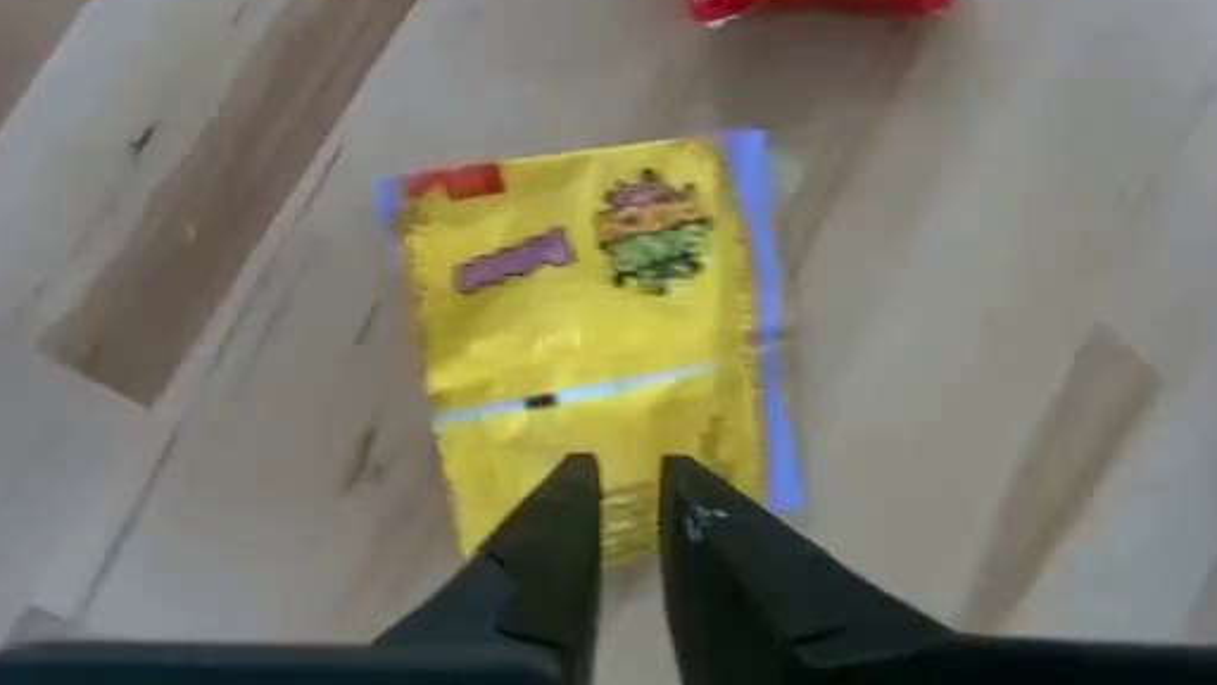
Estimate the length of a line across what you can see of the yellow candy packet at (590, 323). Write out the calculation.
Actual size ≈ 8.3 cm
Endpoints: (569, 152), (621, 558)
Size in pixels = √((621 − 569)² + (558 − 152)²) = 409 px
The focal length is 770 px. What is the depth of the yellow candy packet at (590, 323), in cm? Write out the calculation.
Distance from the camera = focal length × actual size / size in pixels = 770 × 8.3 / 409 = 15.6 cm
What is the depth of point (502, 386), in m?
0.15
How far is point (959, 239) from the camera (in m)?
0.19
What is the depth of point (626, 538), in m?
0.16
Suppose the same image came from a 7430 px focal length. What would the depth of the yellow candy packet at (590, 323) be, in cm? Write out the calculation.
Distance from the camera = focal length × actual size / size in pixels = 7430 × 8.3 / 409 = 150.8 cm
